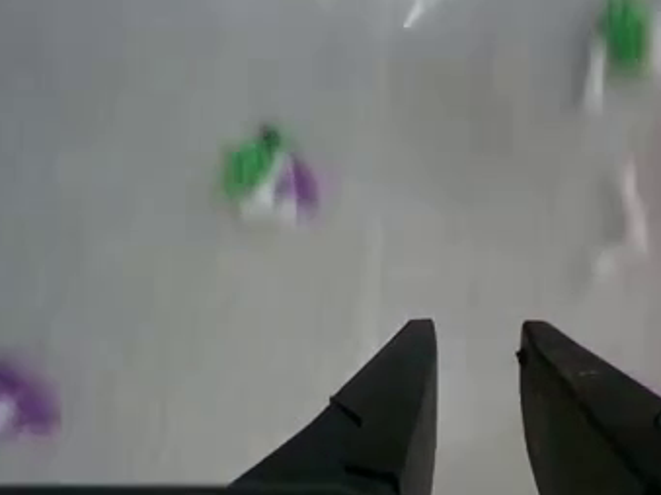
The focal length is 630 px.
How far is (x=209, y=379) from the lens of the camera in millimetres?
255

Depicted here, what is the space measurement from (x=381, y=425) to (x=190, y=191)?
0.227 meters

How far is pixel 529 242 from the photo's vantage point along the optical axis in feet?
0.774

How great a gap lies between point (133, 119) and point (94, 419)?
130 mm

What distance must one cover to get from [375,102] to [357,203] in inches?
1.83

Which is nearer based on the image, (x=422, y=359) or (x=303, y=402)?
(x=422, y=359)

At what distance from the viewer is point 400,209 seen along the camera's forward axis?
0.254 meters

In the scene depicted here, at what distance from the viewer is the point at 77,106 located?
1.026 feet

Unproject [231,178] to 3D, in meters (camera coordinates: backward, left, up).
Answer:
(-0.267, 0.039, 0.028)

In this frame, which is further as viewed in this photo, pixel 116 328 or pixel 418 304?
pixel 116 328

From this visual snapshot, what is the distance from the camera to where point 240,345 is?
0.255 m

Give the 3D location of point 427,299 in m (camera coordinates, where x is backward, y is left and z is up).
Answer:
(-0.240, -0.038, -0.020)

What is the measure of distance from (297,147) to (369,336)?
0.088 m

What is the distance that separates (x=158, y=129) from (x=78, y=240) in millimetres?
59

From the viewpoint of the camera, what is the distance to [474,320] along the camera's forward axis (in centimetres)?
23.3

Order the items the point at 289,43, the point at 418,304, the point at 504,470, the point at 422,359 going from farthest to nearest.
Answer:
the point at 289,43
the point at 418,304
the point at 504,470
the point at 422,359

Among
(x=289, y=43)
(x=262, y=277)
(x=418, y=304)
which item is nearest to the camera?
(x=418, y=304)

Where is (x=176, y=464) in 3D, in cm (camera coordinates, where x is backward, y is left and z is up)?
(-24.8, 5.6, -8.1)

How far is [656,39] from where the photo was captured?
0.806ft

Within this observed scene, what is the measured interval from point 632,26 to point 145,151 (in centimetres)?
21.6

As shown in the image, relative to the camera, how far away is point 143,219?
284 millimetres

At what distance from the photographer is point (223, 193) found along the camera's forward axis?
0.911 ft
